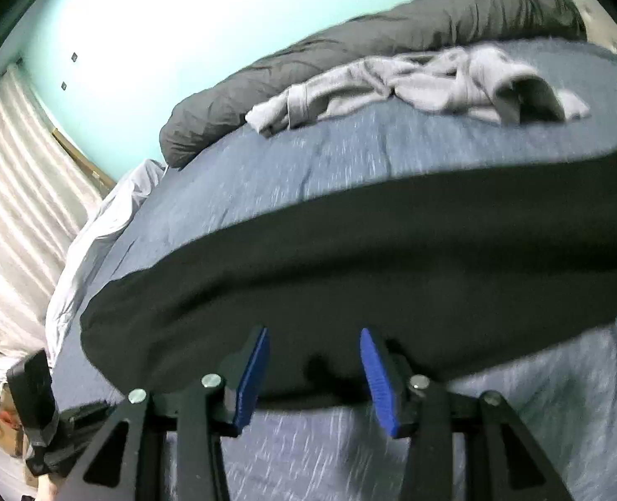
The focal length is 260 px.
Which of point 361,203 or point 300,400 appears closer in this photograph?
point 300,400

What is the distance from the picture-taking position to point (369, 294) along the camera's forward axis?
162mm

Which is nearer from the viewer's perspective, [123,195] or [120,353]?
[120,353]

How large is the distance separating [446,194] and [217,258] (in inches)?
8.90

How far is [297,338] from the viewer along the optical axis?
6.60 inches

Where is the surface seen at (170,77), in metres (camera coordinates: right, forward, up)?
(-0.696, 0.936, 0.888)

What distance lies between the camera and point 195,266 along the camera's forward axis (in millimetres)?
280

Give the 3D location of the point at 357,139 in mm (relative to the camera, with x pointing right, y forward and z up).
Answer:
(71, 350, 166)

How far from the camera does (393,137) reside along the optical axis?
304 mm

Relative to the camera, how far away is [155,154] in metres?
1.300

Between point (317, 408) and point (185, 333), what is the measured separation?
0.147m

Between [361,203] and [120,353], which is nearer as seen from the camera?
[361,203]

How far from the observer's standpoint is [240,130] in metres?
0.800

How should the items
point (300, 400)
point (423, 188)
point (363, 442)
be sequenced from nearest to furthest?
point (363, 442)
point (300, 400)
point (423, 188)

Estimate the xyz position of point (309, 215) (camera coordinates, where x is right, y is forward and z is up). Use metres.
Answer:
(0.001, 0.229, 0.031)

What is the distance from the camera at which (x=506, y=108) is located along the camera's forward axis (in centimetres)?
18.9

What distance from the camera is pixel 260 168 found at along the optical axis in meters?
0.455

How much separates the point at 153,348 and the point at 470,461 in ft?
0.949

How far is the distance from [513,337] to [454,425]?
8.3 cm

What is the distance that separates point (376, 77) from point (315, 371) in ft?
1.693

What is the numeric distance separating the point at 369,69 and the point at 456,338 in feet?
1.674

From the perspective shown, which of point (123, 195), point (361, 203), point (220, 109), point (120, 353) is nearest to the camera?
point (361, 203)

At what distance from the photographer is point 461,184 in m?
0.169
